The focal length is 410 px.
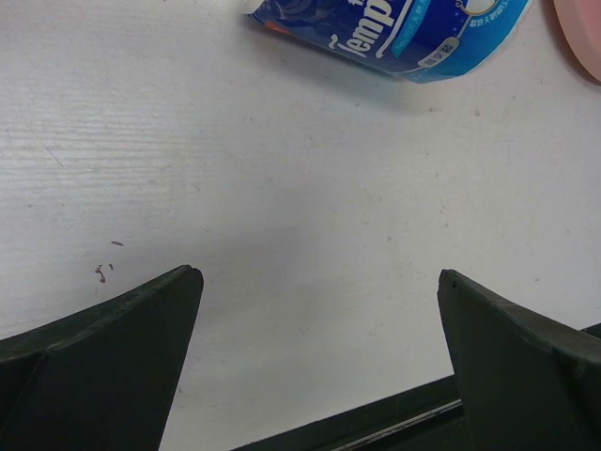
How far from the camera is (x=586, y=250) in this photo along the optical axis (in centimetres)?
35.3

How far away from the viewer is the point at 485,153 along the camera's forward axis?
299 mm

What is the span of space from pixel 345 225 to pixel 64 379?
0.191 m

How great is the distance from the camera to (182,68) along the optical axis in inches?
8.43

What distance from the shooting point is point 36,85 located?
19.0cm

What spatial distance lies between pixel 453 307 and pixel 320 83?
16.6 cm

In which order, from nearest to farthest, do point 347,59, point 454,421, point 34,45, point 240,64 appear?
1. point 34,45
2. point 240,64
3. point 347,59
4. point 454,421

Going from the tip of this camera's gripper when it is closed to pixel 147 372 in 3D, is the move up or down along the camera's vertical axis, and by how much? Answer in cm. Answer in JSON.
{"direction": "down", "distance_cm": 2.1}

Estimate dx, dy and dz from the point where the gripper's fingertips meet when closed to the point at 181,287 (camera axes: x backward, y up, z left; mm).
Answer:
(14, -2, 45)

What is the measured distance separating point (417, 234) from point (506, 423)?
196 millimetres

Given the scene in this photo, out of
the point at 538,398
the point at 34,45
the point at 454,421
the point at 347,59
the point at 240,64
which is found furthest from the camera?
the point at 454,421

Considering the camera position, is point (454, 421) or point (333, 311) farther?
point (454, 421)

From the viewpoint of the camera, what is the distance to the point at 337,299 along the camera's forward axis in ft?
0.828

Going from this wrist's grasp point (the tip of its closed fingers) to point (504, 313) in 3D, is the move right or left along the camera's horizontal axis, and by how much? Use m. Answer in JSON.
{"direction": "right", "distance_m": 0.043}

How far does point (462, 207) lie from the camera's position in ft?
0.954

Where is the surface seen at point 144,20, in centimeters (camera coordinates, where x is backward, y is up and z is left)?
(-20.7, 10.1, 7.7)

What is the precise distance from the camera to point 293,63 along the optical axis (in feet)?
0.779

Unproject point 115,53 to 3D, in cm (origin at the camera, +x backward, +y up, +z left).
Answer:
(-20.2, 8.3, 8.8)

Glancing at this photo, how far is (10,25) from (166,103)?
0.068m

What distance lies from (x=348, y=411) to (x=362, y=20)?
22.6cm

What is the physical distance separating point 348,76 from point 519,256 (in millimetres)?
201

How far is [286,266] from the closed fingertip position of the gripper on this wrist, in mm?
91

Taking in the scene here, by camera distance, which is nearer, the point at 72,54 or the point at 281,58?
the point at 72,54

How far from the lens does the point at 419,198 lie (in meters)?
0.275

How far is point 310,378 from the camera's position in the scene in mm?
246

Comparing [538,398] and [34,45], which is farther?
[34,45]

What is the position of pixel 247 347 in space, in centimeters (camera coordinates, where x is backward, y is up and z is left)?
(-23.1, -6.9, 2.9)
